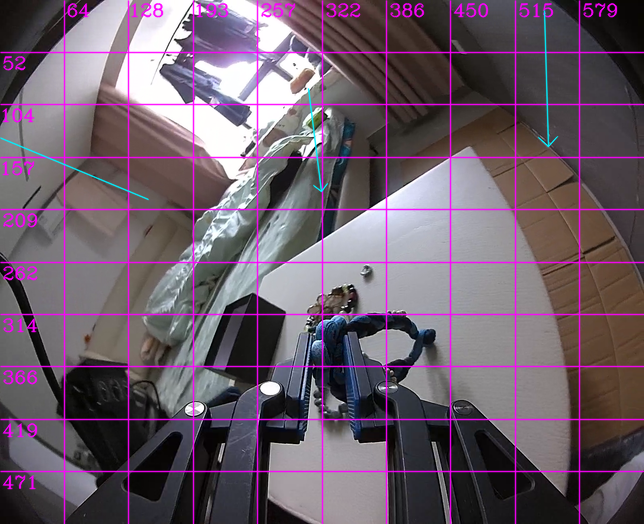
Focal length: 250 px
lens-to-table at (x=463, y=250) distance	17.3 centimeters
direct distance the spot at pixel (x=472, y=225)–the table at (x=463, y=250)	2.5 centimeters
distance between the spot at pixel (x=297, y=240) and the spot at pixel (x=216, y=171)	161.5 centimeters
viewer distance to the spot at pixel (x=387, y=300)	21.6 centimeters
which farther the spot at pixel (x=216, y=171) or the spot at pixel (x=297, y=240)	The spot at pixel (x=216, y=171)
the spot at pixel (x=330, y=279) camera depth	30.8 centimeters
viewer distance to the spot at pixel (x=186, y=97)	151.1 centimeters
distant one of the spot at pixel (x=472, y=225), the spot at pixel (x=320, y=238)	The spot at pixel (x=320, y=238)
